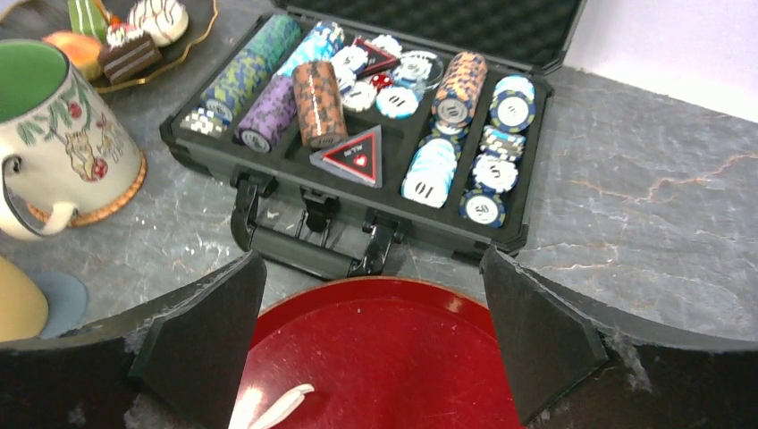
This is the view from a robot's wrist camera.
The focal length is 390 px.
Q: Right or left: which direction should I push the green mug @ <70, 152> to widen its gap from the photo's centre line?
A: Left.
Q: Should the operator aim the camera further right or left to push the green mug @ <70, 152> out of the frame sooner?
A: Right.
